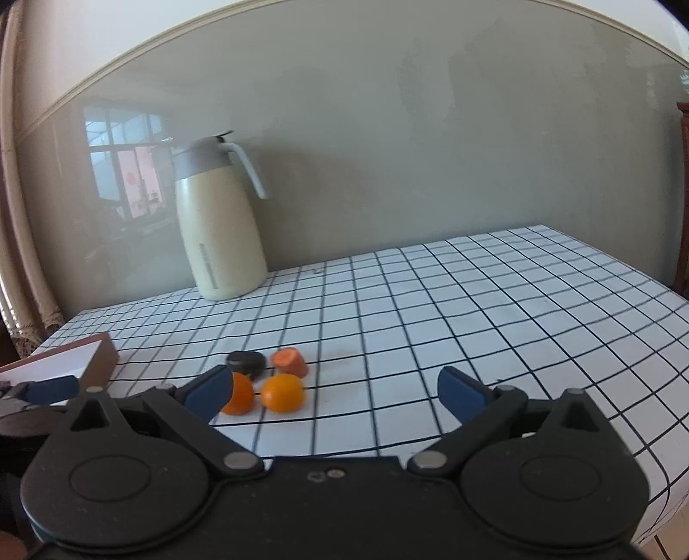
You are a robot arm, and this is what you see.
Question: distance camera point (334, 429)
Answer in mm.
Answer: ~229 millimetres

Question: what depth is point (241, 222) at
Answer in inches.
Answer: ~19.3 inches

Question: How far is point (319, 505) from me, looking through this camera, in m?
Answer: ~0.046 metres

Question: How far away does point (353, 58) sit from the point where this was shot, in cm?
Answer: ~46.9 centimetres

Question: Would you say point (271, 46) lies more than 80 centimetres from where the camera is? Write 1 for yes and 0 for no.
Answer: 0

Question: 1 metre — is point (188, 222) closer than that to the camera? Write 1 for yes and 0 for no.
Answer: 1

